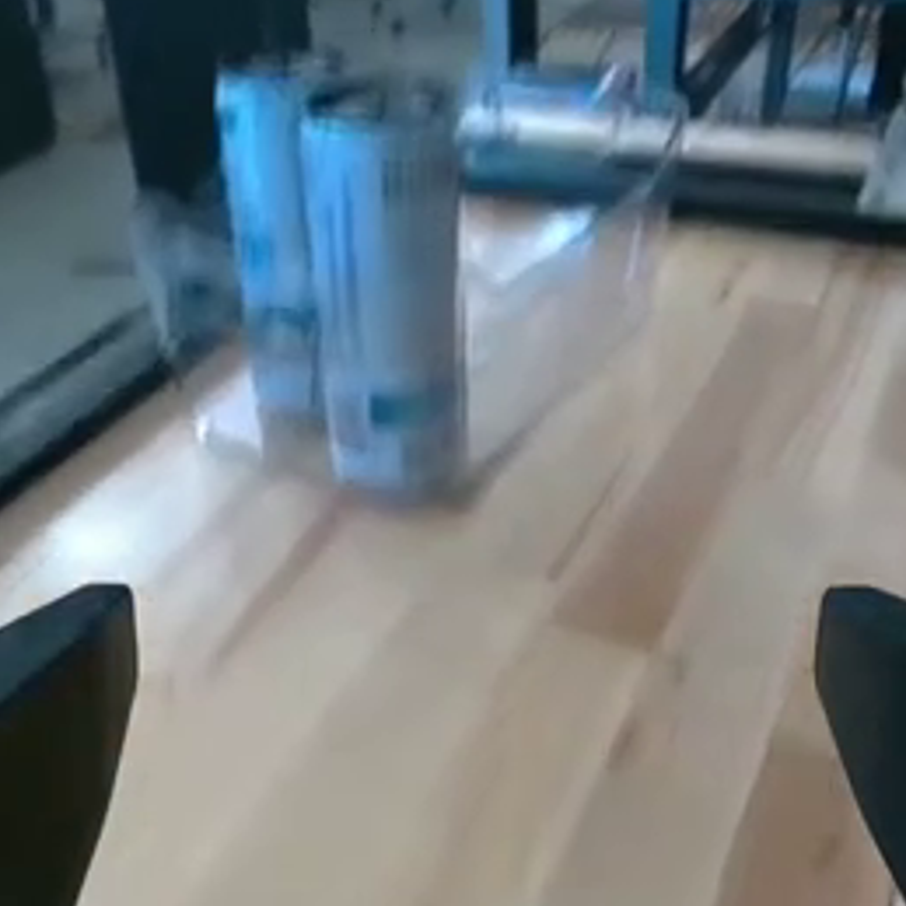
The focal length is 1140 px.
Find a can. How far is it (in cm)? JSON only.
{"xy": [376, 120], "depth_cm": 39.7}
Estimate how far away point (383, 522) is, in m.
0.46
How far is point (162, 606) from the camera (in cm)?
42.9
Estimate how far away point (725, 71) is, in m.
2.22
